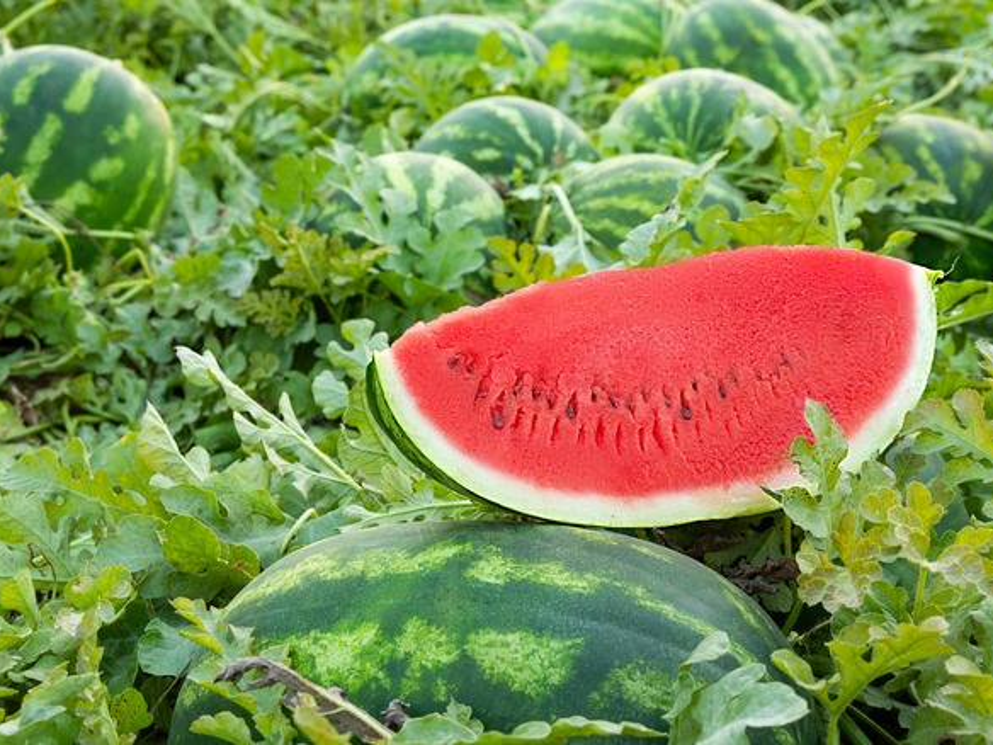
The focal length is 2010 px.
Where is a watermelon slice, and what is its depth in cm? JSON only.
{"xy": [660, 385], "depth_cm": 116.9}
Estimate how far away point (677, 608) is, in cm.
104.4
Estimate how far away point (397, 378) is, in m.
1.126
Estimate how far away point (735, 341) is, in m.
1.184
